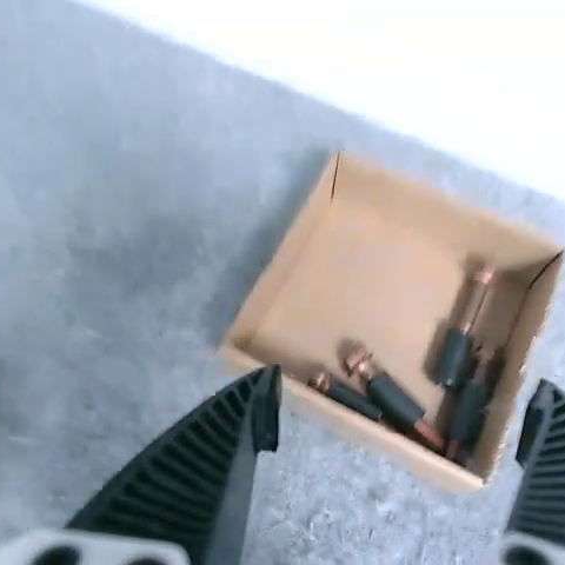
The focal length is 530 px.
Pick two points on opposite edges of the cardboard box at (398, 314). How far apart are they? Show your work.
Real span ≈ 15.5 cm
Opposite edges: (275, 253), (523, 377)
Span in pixels = √((523 − 275)² + (377 − 253)²) = 277 px
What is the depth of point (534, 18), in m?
0.301
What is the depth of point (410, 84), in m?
0.378
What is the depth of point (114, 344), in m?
0.334
